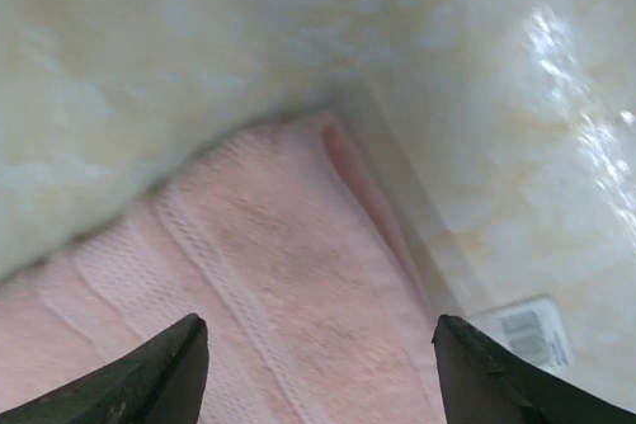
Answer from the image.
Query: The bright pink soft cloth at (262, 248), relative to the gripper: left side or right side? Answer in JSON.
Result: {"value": "left"}
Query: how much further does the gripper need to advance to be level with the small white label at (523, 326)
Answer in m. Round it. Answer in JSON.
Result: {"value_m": 0.03}
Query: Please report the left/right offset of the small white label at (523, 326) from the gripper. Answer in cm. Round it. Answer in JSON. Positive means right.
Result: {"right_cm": 7}
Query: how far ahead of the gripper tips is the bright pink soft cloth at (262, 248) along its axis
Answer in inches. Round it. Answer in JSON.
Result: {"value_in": 2}
